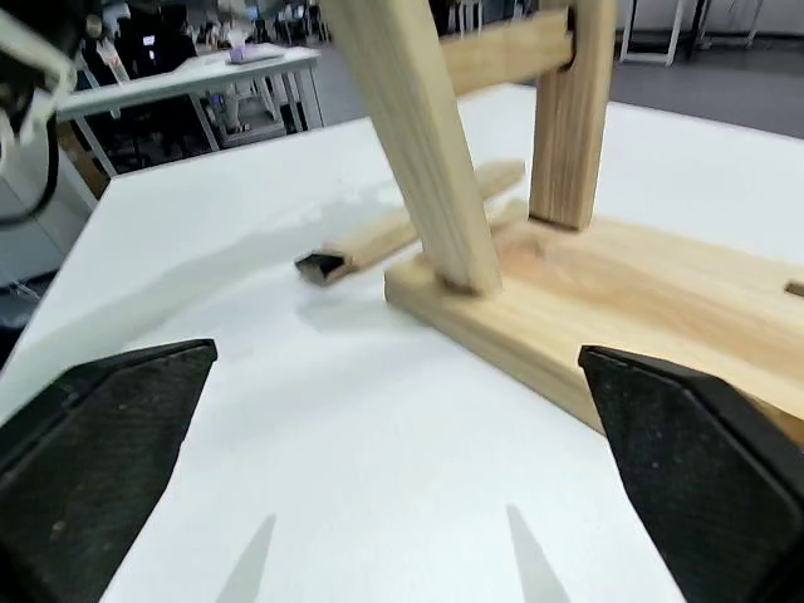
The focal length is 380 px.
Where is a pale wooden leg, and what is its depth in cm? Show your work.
Pixel: (573, 94)
Opposite edges: (537, 112), (604, 115)
Size in pixels = sqrt((604 - 537)**2 + (115 - 112)**2) = 67 px
Actual size ~ 3.9 cm
Distance = focal length * actual size / size in pixels = 380 * 3.9 / 67 = 22.1 cm
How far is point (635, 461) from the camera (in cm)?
7.7
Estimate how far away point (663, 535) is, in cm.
6.9
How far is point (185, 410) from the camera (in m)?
0.087
